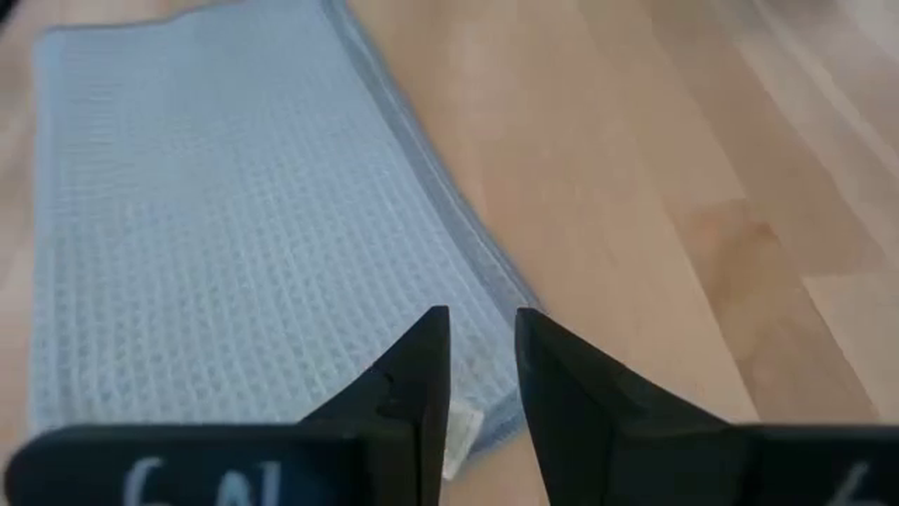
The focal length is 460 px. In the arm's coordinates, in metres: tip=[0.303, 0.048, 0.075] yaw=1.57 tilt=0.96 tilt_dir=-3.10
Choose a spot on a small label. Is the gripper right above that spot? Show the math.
Small label: at (467, 419)
Spot straight below the gripper: (487, 421)
Gap right in the image ~ -0.008 m
Gap up in the image ~ 0.001 m
Image right, in the arm's axes = (cos(yaw), sin(yaw)) = (cos(1.57), sin(1.57)) = (0.001, 1.000)
Image up, in the arm's axes = (-sin(yaw), cos(yaw)) = (-1.000, 0.001)
Move = gap right * image right + gap up * image up = -0.008 * (0.001, 1.000) + 0.001 * (-1.000, 0.001) = (-0.001, -0.008) m
New position = tip + move = (0.303, 0.048) + (-0.001, -0.008) = (0.302, 0.040) m
Length of the move = sqrt((-0.001)**2 + (-0.008)**2) = 0.008 m
Lined up (within 0.02 m)? 0.008 < 0.02, so yes
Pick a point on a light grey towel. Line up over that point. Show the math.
Light grey towel: at (260, 231)
Spot straight below the gripper: (487, 421)
Gap right in the image ~ -0.112 m
Gap up in the image ~ 0.093 m
Image right, in the arm's axes = (cos(yaw), sin(yaw)) = (cos(1.57), sin(1.57)) = (0.001, 1.000)
Image up, in the arm's axes = (-sin(yaw), cos(yaw)) = (-1.000, 0.001)
Move = gap right * image right + gap up * image up = -0.112 * (0.001, 1.000) + 0.093 * (-1.000, 0.001) = (-0.093, -0.112) m
New position = tip + move = (0.303, 0.048) + (-0.093, -0.112) = (0.210, -0.064) m
Length of the move = sqrt((-0.093)**2 + (-0.112)**2) = 0.146 m
Already lined up (within 0.02 m)? 0.146 >= 0.02, so no
